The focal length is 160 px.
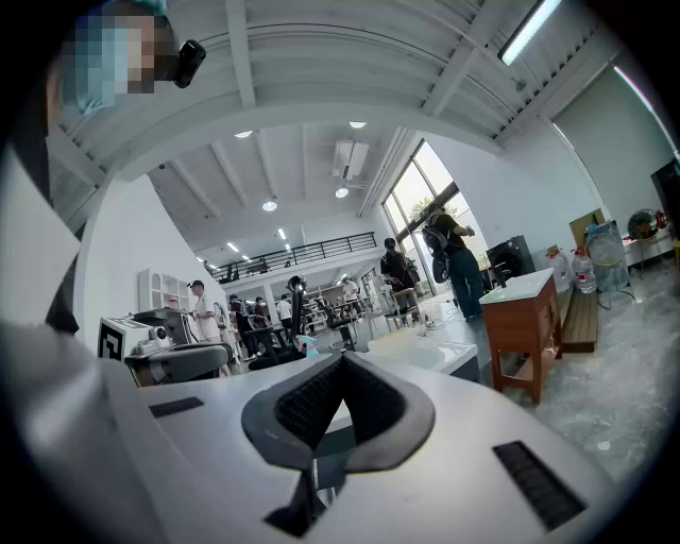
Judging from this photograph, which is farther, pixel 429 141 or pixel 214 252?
pixel 214 252

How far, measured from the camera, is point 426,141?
3.32 metres

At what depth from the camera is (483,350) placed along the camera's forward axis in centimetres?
105.4

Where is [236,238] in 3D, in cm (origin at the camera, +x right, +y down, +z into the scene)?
(-473.8, -152.7, 631.7)

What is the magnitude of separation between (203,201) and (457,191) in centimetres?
824.0

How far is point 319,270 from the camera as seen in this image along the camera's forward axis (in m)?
6.47

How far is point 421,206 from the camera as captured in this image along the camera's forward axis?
4.73 meters

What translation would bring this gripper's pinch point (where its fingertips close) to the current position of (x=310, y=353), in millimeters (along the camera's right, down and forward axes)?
(-129, 289, 526)

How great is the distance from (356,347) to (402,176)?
5770 mm

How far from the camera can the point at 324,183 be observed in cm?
607.2

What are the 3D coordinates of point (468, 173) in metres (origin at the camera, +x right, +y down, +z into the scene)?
(2.741, -2.174, 2.658)

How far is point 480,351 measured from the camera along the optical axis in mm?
1062

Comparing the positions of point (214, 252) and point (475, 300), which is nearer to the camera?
point (475, 300)

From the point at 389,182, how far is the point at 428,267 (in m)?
3.47

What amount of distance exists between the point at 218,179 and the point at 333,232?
16.631 ft

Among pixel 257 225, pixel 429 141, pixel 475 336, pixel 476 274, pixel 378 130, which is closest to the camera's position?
pixel 475 336

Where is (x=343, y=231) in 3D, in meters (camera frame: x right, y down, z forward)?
(0.040, -1.928, 7.278)

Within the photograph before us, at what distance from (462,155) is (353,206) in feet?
17.08

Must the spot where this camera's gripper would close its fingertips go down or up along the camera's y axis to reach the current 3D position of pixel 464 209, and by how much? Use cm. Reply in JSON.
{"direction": "up", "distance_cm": 163.1}

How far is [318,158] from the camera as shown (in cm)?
496.8

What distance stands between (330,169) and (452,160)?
422.8 centimetres

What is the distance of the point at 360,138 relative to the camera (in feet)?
14.28

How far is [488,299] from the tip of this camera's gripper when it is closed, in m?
1.29

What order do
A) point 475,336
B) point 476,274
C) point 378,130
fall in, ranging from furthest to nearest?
point 378,130, point 476,274, point 475,336

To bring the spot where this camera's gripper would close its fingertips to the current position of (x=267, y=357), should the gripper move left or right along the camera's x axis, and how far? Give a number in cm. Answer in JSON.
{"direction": "left", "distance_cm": 64.6}

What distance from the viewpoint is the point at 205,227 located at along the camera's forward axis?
566.5 cm
